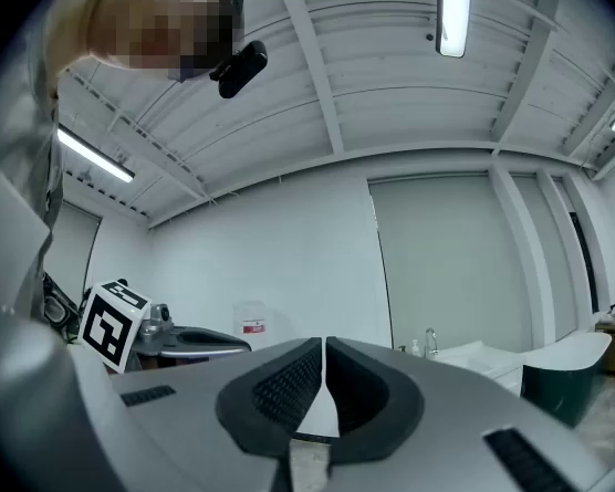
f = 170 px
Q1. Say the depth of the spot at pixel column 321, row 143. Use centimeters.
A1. 154.1 centimeters

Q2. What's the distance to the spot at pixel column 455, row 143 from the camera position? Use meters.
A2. 1.137 meters

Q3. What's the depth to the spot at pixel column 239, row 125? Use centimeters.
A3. 133.1 centimeters

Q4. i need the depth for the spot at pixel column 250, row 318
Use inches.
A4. 46.9 inches

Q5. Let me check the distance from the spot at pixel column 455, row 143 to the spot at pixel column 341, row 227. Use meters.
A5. 1.426 meters

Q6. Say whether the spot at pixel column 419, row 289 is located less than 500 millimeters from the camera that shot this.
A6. No

